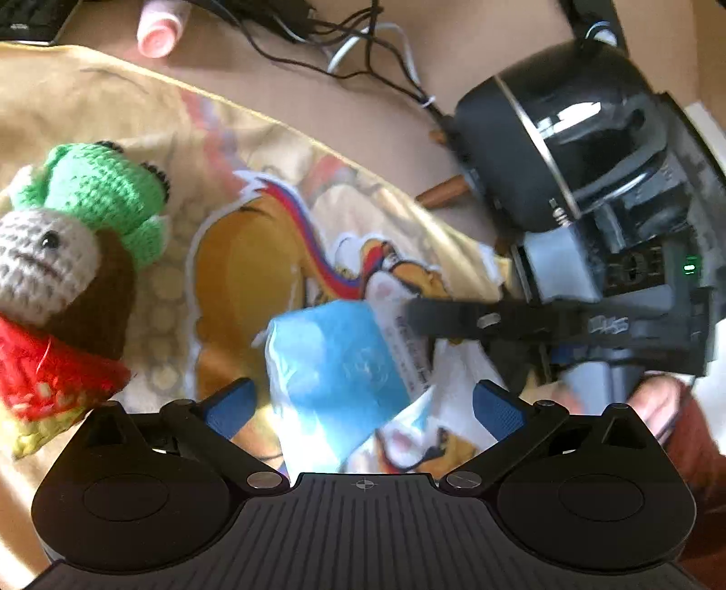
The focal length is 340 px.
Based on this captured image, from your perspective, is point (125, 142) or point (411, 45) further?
point (411, 45)

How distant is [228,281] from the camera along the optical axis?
6.32 inches

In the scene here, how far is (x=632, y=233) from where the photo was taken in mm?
404

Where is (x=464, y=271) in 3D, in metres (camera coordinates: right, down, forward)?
(0.110, -0.030, 0.360)

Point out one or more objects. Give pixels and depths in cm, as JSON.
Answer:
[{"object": "knitted toys", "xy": [77, 253], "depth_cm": 6.3}]

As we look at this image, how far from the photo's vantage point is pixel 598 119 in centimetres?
24.8

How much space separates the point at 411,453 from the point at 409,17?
1.519ft

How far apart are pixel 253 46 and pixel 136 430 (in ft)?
1.004

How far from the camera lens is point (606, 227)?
43.9cm

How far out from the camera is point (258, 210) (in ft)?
0.619

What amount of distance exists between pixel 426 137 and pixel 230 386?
446 mm

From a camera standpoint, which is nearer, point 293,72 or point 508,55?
point 293,72

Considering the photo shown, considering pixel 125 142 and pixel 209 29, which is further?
pixel 209 29

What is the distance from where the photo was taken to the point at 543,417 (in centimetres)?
8.2

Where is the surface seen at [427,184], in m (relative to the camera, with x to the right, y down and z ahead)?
(0.075, -0.134, 0.381)

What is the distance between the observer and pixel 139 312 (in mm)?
121

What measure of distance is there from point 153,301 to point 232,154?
0.351 ft

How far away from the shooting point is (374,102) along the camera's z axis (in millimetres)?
366
